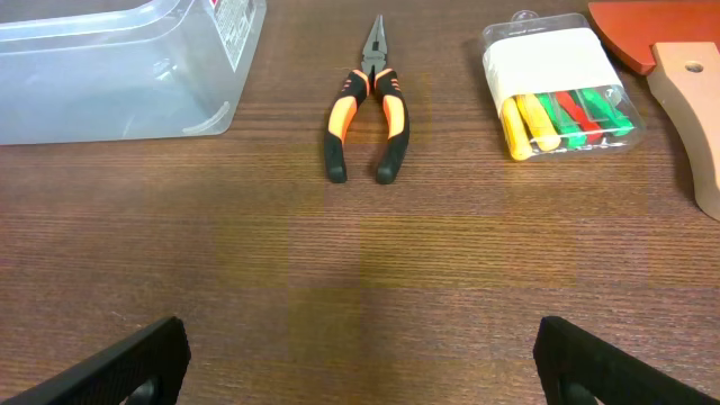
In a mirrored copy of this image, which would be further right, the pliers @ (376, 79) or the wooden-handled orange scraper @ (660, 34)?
the pliers

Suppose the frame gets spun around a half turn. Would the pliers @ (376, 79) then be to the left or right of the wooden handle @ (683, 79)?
right

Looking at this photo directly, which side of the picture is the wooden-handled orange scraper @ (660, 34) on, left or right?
right

